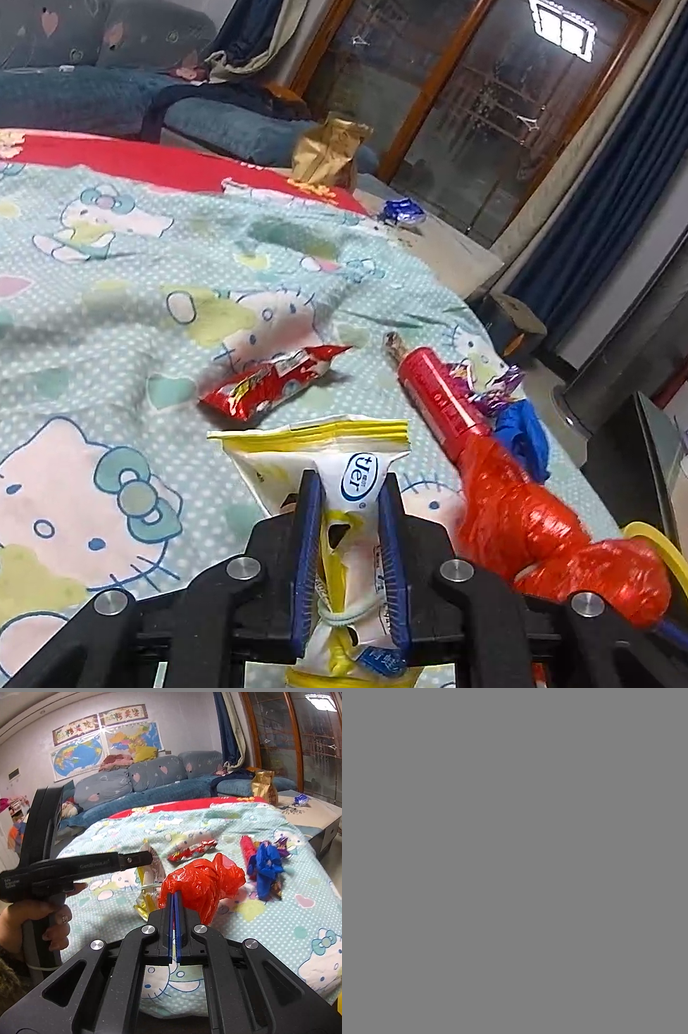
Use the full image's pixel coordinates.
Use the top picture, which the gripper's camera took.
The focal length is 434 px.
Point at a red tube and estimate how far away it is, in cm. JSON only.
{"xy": [440, 400], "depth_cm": 29.0}
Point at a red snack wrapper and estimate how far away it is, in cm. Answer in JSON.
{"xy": [276, 380], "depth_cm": 24.7}
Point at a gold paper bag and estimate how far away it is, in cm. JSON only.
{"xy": [328, 150], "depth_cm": 94.6}
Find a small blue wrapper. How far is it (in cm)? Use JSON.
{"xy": [402, 211], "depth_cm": 126.8}
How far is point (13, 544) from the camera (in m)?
0.12
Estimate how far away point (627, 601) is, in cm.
10.6
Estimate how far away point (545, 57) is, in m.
1.73
